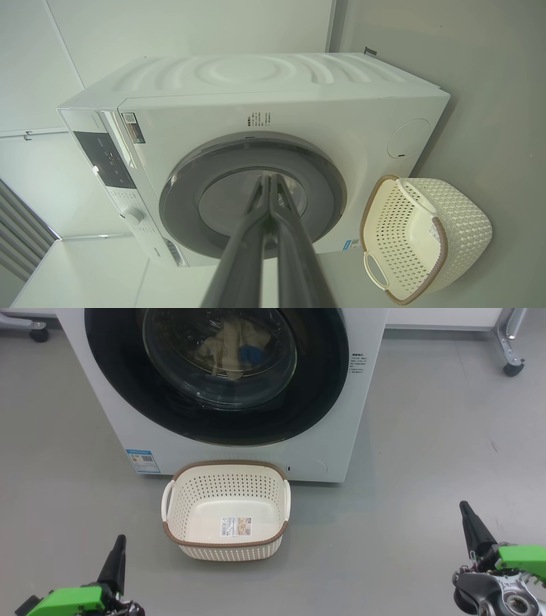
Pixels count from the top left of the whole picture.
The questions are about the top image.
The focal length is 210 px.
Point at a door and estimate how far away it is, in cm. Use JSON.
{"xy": [178, 201], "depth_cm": 48.1}
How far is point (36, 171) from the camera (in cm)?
110.2
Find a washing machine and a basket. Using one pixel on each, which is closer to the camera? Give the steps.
Washing machine: pixel (255, 77), depth ≈ 48.7 cm
Basket: pixel (463, 222), depth ≈ 37.7 cm
Comparison: 37.7 < 48.7
Answer: basket
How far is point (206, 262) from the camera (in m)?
0.682
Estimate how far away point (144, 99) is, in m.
0.388
